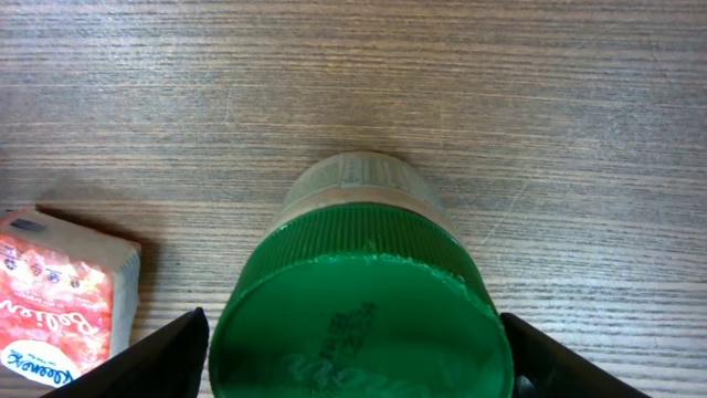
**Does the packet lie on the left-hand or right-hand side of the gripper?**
left

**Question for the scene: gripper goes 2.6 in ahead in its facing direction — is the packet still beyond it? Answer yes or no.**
no

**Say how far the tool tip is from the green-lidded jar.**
approx. 1 in

